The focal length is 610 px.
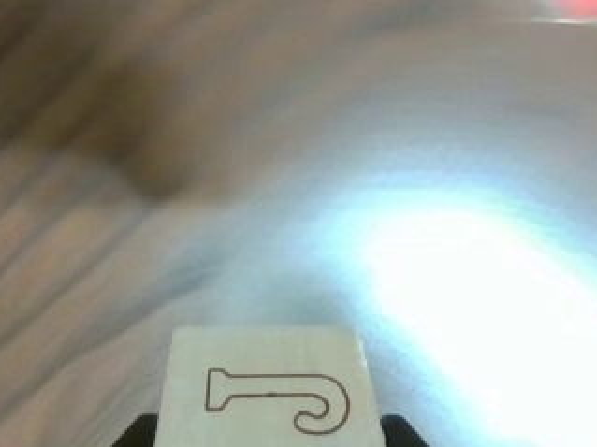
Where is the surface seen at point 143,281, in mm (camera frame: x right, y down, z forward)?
(-40, 15, 153)

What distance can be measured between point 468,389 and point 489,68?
0.093 metres

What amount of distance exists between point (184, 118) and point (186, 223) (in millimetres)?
26

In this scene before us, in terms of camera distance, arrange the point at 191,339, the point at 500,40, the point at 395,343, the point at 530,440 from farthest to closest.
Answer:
1. the point at 530,440
2. the point at 395,343
3. the point at 500,40
4. the point at 191,339

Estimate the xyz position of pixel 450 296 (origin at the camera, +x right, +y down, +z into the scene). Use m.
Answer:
(0.042, 0.020, 0.170)

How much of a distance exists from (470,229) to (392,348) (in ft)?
0.131

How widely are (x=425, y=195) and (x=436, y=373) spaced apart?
55 millimetres

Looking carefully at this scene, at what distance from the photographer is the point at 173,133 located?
14.2 cm

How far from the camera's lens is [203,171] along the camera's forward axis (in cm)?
14.6

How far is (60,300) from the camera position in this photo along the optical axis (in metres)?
0.151

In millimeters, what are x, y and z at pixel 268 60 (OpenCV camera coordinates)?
(-7, -37, 140)

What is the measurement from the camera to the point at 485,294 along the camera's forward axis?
172mm

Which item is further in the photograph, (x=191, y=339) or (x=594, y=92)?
(x=594, y=92)

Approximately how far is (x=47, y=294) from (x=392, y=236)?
89 mm

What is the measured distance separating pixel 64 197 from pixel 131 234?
0.018 m

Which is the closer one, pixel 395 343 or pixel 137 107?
pixel 137 107

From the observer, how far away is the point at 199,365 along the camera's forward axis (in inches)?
3.41

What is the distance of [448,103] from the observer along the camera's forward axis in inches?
5.94

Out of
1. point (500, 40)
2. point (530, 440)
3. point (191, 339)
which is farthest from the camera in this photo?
point (530, 440)

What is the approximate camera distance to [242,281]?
0.158 m

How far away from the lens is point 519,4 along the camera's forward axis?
14.5 centimetres

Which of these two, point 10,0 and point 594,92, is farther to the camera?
point 594,92

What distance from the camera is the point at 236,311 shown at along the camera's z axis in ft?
0.527
